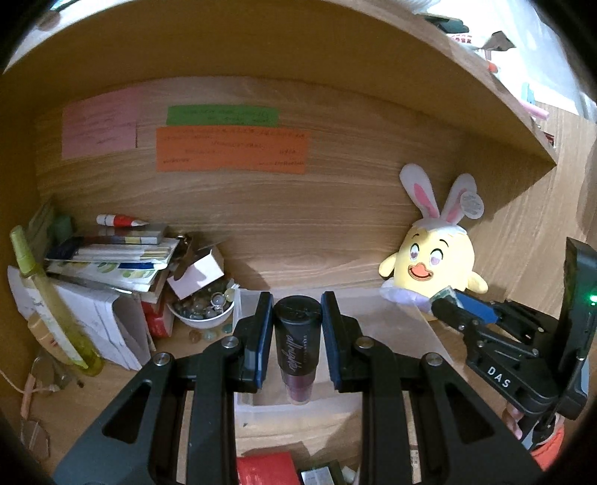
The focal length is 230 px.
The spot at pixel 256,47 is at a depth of 13.3 cm.
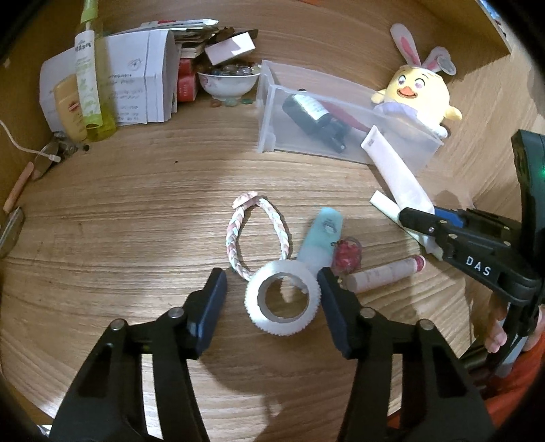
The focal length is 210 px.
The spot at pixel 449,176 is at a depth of 32.4 cm.
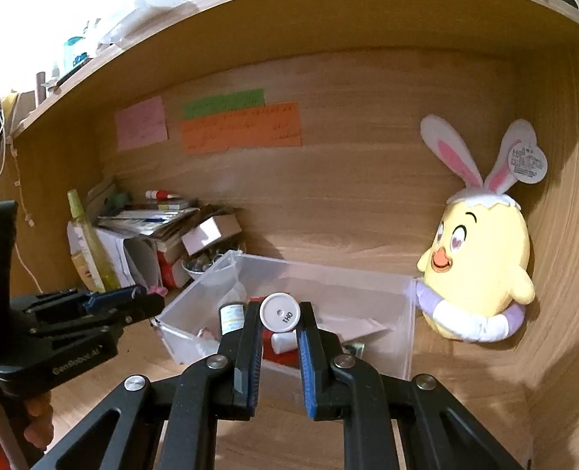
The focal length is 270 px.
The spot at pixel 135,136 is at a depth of 43.7 cm.
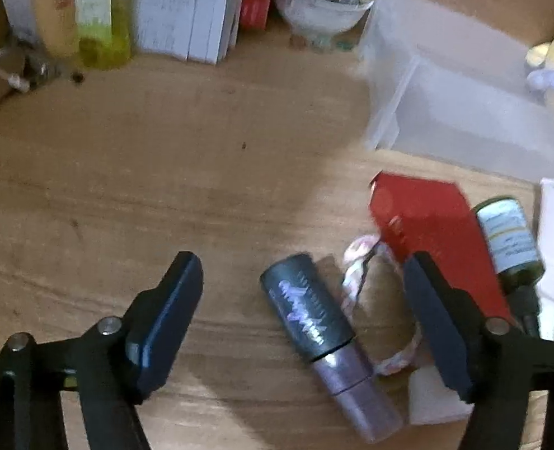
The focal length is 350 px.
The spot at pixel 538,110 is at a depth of 17.9 cm.
